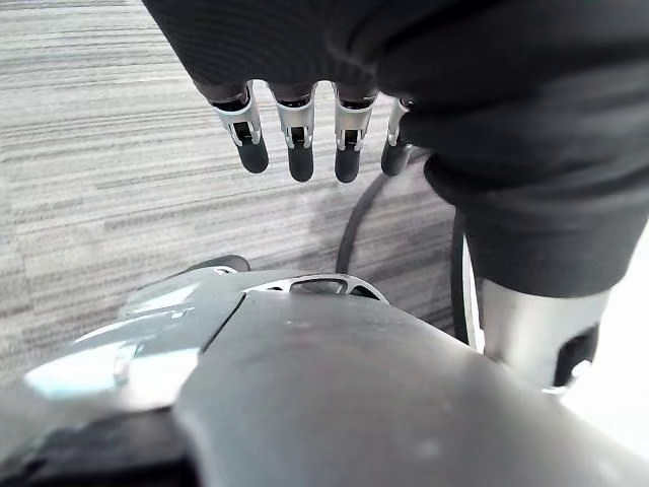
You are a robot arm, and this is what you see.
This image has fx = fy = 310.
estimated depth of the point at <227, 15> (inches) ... 3
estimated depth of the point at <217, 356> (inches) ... 5
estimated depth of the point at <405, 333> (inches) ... 5
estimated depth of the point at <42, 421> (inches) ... 4
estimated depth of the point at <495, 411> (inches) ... 3
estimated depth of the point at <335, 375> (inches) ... 4
